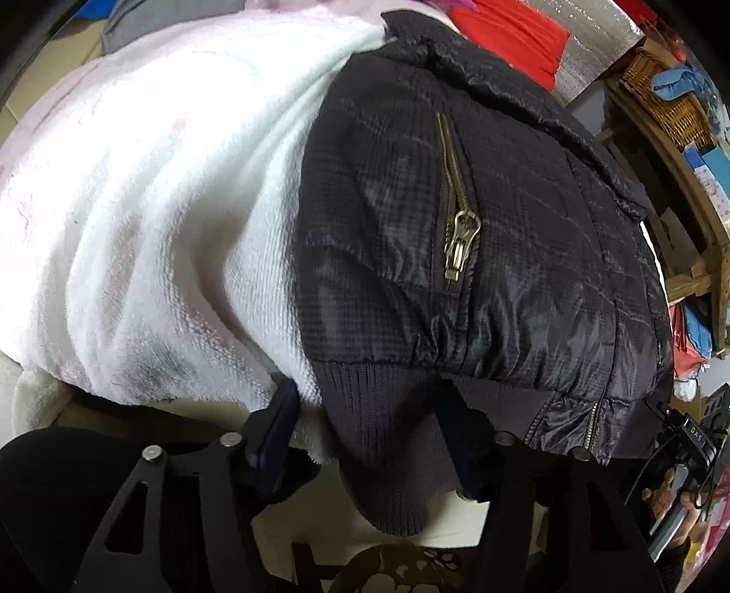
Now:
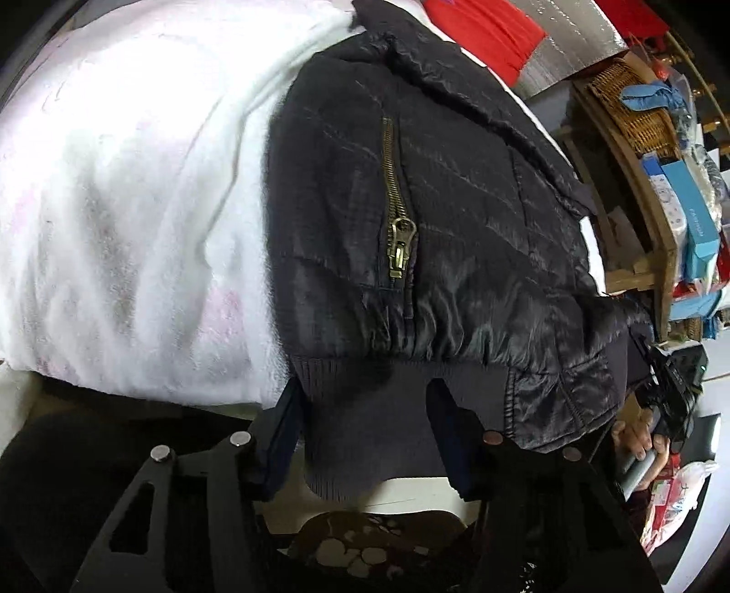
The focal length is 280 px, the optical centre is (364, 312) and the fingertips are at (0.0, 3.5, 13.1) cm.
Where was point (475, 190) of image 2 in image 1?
[539, 190]
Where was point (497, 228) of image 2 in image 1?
[566, 230]
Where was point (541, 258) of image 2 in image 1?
[616, 261]
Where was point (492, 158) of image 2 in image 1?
[549, 157]
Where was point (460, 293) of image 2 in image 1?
[522, 304]
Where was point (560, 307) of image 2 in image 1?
[626, 324]
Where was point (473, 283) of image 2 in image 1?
[537, 293]
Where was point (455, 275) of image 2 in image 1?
[518, 283]
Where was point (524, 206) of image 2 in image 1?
[590, 207]
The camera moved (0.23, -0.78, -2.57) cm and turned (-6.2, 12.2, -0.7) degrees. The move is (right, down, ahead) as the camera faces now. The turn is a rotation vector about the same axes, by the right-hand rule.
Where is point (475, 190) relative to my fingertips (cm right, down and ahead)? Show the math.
Same point in image 1: (539, 190)
Lens distortion: too large to triangulate
Estimated depth ~ 18.1 cm
Right of the camera ~ 8.2 cm
Down from the camera ~ -9.0 cm
Offset = (right, down, depth) - fingertips = (8.2, -9.0, 18.1) - (0.0, 3.5, 13.1) = (8.2, -12.5, 5.0) cm
If I closed now, would that point be between the fingertips? no
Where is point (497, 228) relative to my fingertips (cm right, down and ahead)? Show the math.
Same point in image 1: (566, 230)
Lens distortion: too large to triangulate
Estimated depth ~ 18.4 cm
Right of the camera ~ 9.8 cm
Down from the camera ~ -6.3 cm
Offset = (right, down, depth) - fingertips = (9.8, -6.3, 18.4) - (0.0, 3.5, 13.1) = (9.8, -9.8, 5.3) cm
If I closed now, would that point be between the fingertips? no
